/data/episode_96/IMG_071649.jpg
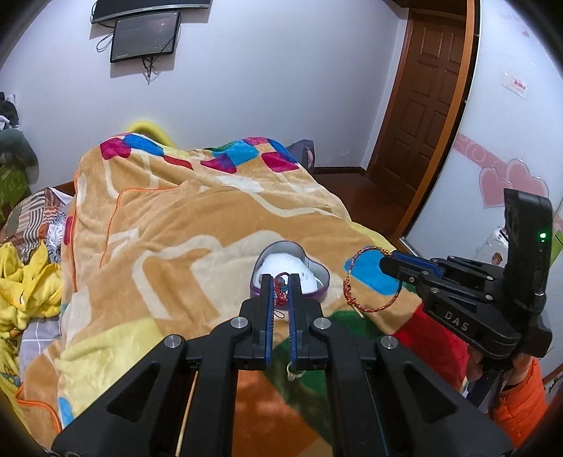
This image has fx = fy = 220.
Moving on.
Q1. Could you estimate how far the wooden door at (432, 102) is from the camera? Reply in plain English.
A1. Roughly 125.7 cm from the viewpoint.

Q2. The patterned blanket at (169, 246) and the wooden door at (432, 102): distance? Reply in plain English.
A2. Best guess: 203.5 cm.

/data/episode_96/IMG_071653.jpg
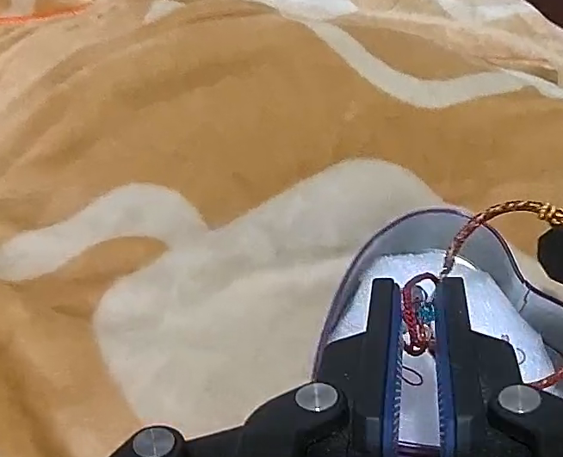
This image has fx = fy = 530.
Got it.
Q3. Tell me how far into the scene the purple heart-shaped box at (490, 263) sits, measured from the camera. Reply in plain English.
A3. It's about 18.9 cm away.

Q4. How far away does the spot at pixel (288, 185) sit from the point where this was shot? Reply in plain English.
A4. It's about 22.8 cm away.

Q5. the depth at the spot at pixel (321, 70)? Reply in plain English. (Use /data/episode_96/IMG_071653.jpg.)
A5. About 26.0 cm.

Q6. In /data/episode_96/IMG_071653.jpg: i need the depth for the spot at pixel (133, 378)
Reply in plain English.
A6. Somewhere near 18.0 cm.

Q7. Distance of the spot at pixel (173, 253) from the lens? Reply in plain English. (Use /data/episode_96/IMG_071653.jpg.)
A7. Roughly 21.4 cm from the viewpoint.

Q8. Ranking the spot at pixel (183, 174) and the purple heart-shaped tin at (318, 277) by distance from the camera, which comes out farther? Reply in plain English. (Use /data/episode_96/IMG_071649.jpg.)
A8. The spot at pixel (183, 174), by depth.

